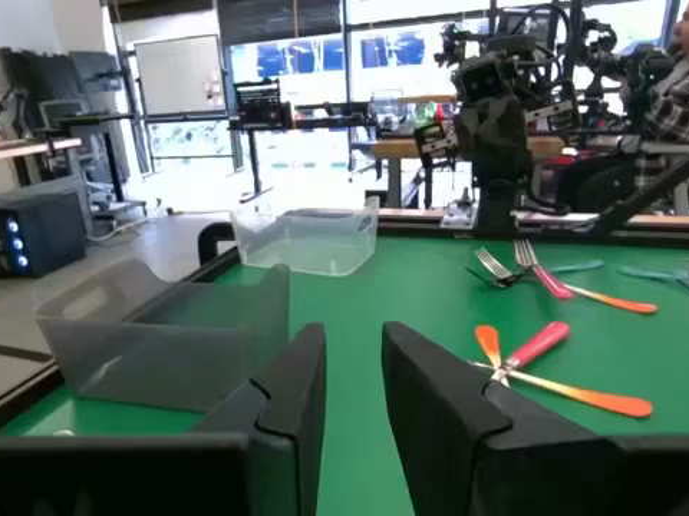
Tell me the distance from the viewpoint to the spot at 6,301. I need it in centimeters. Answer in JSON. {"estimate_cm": 257.7}
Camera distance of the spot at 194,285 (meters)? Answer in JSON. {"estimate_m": 0.484}
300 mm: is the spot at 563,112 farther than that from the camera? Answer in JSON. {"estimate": true}
